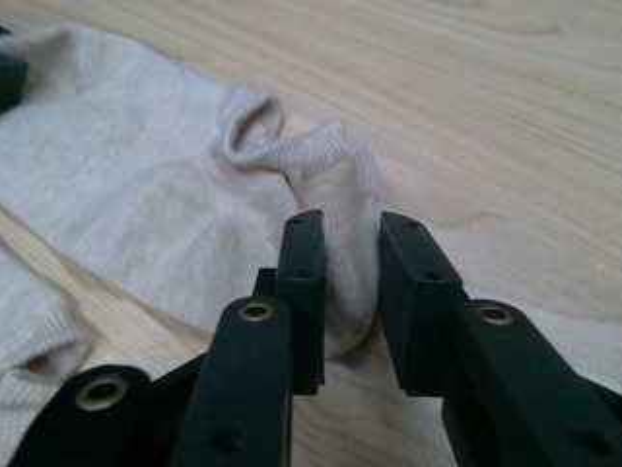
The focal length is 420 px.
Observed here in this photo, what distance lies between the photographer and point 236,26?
18.2cm

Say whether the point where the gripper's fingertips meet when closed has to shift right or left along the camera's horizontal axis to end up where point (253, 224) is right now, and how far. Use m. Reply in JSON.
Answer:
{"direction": "left", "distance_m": 0.025}

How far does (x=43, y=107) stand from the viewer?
0.152 metres

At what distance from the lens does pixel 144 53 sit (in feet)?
0.538

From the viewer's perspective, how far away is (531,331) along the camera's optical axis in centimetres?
6.3

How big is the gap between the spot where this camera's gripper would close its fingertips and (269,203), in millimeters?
26

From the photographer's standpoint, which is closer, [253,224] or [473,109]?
[253,224]

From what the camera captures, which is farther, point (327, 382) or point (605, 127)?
point (605, 127)

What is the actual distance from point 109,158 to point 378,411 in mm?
110

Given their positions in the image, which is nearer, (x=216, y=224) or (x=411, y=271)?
(x=411, y=271)

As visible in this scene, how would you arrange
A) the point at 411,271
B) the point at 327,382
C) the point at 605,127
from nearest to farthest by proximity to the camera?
the point at 411,271 < the point at 327,382 < the point at 605,127

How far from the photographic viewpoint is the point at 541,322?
0.108 meters

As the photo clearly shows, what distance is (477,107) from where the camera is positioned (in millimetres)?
147

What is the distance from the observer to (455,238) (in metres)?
0.122

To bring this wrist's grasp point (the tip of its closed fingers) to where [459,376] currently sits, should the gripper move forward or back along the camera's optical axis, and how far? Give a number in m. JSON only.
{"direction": "back", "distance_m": 0.045}

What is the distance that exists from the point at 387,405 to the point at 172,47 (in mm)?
161

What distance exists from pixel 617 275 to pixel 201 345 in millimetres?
111

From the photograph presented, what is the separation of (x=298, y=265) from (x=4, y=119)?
13.6 centimetres

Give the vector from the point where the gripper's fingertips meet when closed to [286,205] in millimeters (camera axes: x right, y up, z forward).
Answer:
(-17, 14, 1)

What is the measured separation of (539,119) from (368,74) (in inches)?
2.47

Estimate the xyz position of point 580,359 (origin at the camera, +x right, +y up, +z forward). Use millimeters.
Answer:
(67, -31, 103)

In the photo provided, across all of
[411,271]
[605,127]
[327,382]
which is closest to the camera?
[411,271]

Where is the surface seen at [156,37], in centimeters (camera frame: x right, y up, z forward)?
(-6.6, 8.4, 18.2)

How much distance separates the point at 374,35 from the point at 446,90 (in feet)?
0.136

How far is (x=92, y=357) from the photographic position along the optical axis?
0.371 ft

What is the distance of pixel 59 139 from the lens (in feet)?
0.466

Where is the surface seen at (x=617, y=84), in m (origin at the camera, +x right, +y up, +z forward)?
(0.110, 0.053, 0.149)
